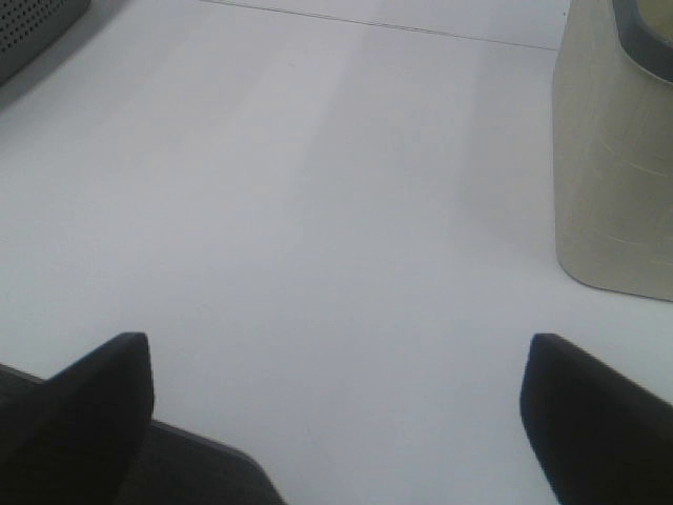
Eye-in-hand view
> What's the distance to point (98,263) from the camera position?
45.1 centimeters
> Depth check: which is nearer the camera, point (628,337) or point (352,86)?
point (628,337)
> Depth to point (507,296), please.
42.2 centimeters
